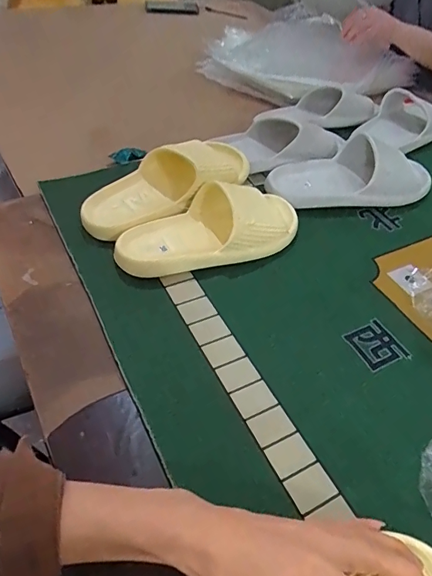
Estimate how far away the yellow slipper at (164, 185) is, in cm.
59.1
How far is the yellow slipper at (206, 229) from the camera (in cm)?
55.7
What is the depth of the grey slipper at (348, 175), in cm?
66.9
